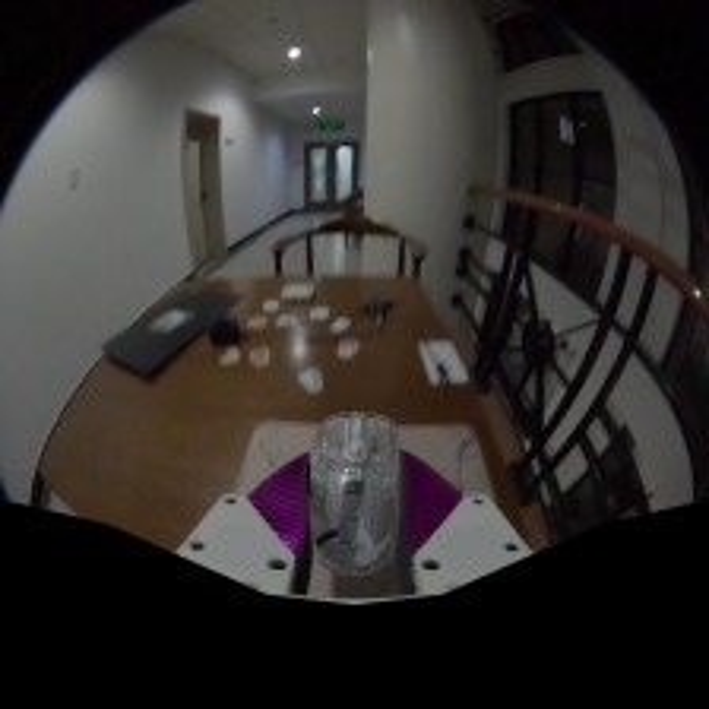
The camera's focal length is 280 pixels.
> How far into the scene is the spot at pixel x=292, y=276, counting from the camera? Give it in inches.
28.1 inches
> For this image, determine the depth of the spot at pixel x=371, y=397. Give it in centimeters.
36.2 centimeters
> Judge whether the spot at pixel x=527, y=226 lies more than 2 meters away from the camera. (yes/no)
no
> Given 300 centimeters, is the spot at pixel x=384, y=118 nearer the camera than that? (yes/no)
yes
